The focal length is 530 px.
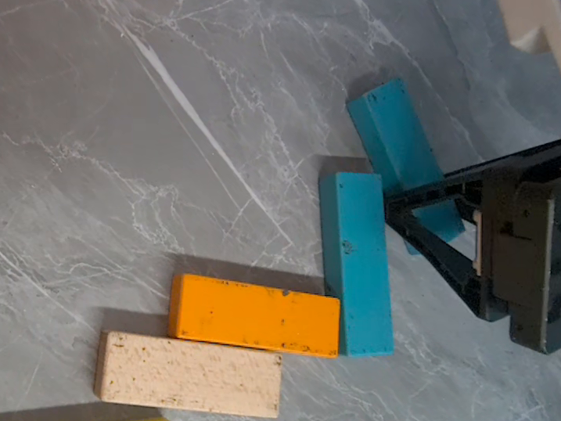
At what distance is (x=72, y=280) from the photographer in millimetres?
223

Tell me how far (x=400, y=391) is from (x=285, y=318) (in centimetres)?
9.0

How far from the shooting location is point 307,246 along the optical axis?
296mm

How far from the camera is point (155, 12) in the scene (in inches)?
10.53

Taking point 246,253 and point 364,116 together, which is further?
point 364,116

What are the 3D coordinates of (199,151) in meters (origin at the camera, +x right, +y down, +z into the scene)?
(-0.042, -0.028, 0.269)

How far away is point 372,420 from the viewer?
0.301 meters

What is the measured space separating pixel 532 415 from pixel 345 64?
0.223 m

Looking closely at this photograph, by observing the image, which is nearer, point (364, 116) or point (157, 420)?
point (157, 420)

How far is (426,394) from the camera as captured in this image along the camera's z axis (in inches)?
12.75

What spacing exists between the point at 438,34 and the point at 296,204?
146 millimetres

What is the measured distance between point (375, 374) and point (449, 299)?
6.6cm

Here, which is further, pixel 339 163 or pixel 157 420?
pixel 339 163

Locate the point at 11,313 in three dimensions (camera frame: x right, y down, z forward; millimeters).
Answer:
(-116, 42, 206)

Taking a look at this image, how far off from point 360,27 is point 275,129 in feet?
0.275

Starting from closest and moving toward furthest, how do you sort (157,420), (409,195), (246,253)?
(157,420) < (246,253) < (409,195)

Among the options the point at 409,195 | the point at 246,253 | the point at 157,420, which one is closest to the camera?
the point at 157,420

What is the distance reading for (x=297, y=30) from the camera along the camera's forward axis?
0.314m

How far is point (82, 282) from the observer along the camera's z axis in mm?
226

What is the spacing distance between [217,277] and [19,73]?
0.132 meters

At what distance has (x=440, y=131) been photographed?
1.179 ft

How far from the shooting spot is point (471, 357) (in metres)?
0.345

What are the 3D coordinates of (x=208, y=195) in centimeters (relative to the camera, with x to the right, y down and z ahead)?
(-3.8, -0.7, 26.8)
